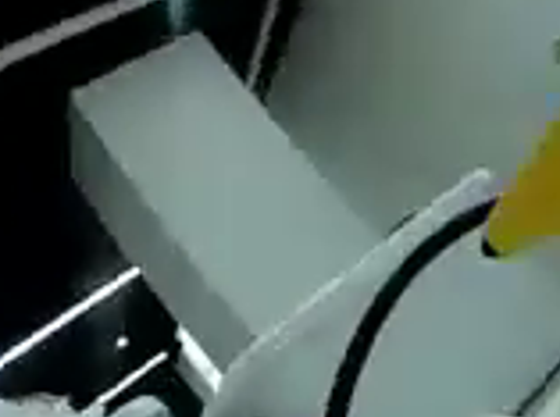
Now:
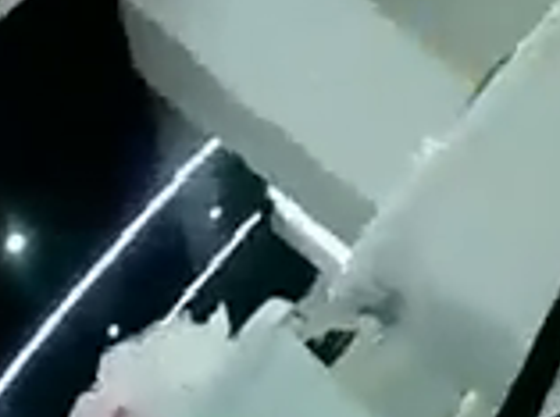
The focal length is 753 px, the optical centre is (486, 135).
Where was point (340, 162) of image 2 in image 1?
[250, 312]
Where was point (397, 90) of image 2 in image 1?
[318, 255]
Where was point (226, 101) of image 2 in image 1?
[153, 231]
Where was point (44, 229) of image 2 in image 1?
out of view
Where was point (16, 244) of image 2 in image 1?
out of view
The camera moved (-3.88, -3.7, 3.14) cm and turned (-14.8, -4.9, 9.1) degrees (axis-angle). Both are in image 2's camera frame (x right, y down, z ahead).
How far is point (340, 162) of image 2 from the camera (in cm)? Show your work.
Match in image 1: (250, 312)
Lens distortion: too large to triangulate
Depth by eye ≈ 301.3 cm
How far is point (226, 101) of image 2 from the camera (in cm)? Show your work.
Match in image 1: (153, 231)
Lens distortion: too large to triangulate
Depth by eye ≈ 314.6 cm
